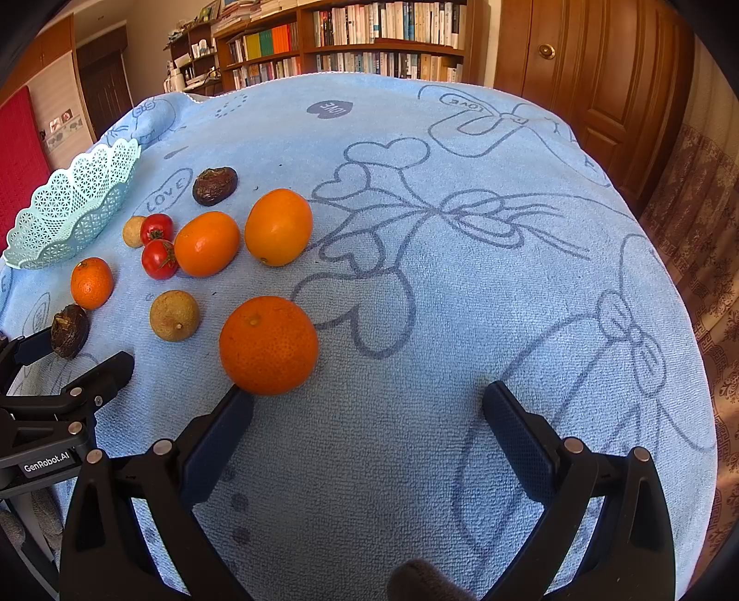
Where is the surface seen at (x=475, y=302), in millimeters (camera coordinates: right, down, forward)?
(54, -2, 136)

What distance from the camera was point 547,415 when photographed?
3.91 inches

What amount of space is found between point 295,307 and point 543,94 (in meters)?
1.313

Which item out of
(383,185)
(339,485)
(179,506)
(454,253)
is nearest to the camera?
(179,506)

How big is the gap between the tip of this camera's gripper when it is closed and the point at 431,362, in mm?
31

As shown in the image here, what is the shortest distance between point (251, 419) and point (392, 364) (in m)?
0.064

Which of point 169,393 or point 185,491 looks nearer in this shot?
point 185,491

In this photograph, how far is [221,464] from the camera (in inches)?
2.97

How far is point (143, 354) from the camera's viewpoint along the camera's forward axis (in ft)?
0.395

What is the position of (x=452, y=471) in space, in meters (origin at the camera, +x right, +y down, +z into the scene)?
(0.032, 0.063, 0.091)

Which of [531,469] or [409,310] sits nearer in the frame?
[531,469]

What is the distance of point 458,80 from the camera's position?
79.2 cm

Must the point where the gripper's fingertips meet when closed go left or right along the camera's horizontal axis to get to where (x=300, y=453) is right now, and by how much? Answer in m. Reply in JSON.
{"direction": "left", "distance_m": 0.027}

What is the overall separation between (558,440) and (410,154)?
0.233 m

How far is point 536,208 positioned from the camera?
0.602ft

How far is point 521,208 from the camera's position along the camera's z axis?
183mm

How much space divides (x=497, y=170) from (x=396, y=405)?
0.217 metres

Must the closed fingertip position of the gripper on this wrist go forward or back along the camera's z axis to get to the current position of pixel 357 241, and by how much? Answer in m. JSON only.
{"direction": "forward", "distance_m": 0.033}

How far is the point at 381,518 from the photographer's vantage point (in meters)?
0.082

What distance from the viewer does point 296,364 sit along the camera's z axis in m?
0.097

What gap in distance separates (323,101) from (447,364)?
15.65 inches

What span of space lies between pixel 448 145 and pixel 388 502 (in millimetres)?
277

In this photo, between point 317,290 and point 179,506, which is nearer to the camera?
point 179,506

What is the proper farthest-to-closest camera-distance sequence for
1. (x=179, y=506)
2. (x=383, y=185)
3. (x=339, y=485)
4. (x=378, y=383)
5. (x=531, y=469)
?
(x=383, y=185), (x=378, y=383), (x=339, y=485), (x=531, y=469), (x=179, y=506)

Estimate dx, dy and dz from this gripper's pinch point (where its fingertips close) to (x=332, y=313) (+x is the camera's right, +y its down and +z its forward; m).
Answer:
(-0.017, -0.033, 0.005)

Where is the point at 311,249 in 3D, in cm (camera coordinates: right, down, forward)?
(-3.2, -3.2, 15.9)

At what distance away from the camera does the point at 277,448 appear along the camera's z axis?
98mm
